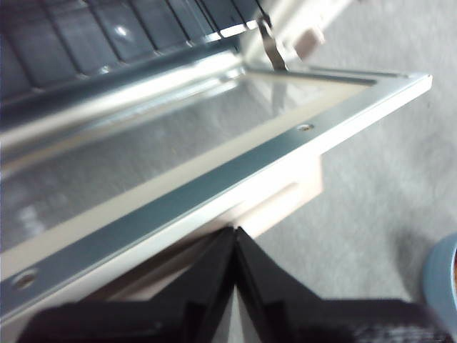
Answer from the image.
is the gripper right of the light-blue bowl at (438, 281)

no

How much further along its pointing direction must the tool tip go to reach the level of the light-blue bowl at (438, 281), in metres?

Roughly 0.162m ahead of the tips.

